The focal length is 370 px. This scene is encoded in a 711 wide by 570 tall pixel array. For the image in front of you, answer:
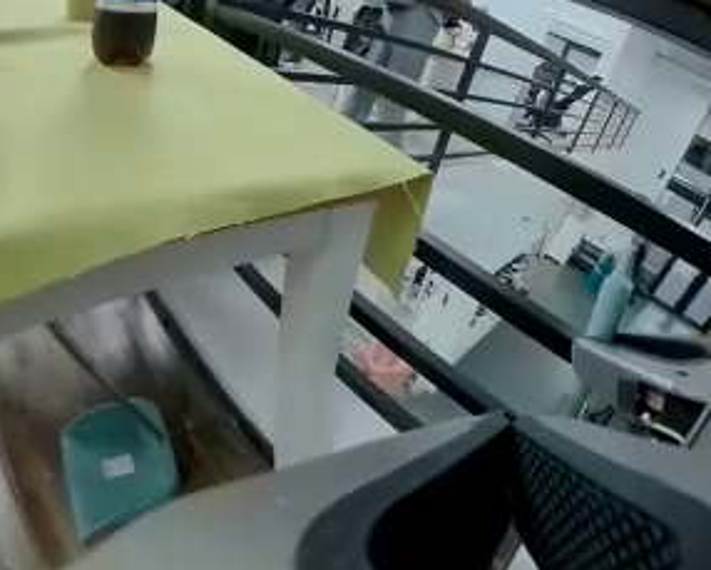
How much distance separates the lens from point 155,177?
202 mm

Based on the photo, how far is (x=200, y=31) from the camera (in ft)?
1.771

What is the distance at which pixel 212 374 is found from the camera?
2.970ft

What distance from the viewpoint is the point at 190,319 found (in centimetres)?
99.5

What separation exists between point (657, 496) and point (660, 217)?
1.004 ft

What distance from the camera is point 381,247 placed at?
35.6cm

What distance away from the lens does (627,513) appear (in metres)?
0.056

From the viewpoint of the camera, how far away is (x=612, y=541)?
0.060 meters

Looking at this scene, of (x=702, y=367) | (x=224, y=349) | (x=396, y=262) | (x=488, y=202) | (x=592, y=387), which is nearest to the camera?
(x=702, y=367)

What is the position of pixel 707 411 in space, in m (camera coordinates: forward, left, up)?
(0.121, -0.154, -0.068)

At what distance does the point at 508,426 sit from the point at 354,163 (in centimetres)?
22.3

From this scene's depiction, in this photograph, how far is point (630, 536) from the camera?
0.055 m

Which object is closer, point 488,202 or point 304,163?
point 304,163

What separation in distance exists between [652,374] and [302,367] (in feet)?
1.197

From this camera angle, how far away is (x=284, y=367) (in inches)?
18.23

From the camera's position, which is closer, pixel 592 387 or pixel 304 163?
pixel 592 387

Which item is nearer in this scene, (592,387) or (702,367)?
(702,367)

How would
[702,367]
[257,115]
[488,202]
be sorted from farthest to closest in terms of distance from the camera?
[488,202], [257,115], [702,367]

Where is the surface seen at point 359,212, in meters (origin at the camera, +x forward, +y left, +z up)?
(0.318, -0.002, 0.060)

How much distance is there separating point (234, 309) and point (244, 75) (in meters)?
0.722

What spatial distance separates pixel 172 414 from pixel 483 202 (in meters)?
1.853

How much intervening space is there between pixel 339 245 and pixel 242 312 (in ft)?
2.456

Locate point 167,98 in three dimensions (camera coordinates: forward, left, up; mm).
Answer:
(292, 161, 142)
